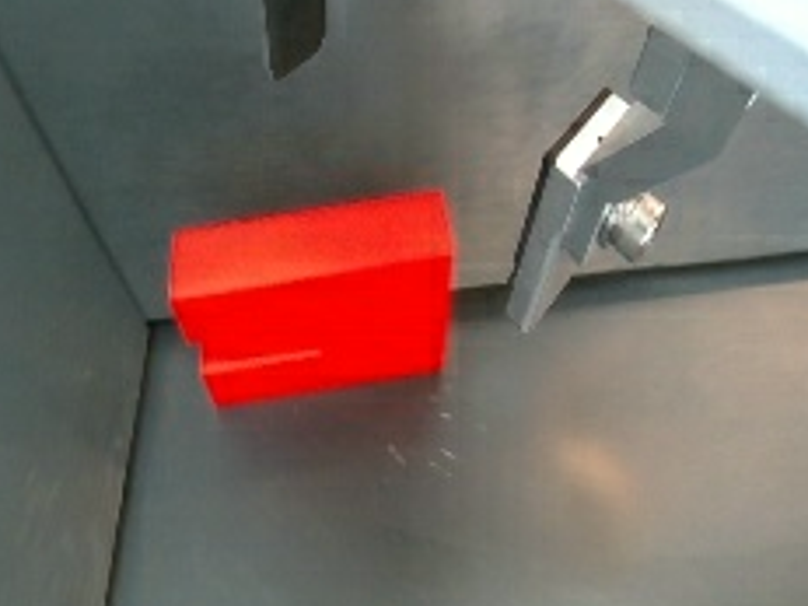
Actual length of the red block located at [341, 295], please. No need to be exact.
~10 cm
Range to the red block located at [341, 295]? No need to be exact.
~20 cm
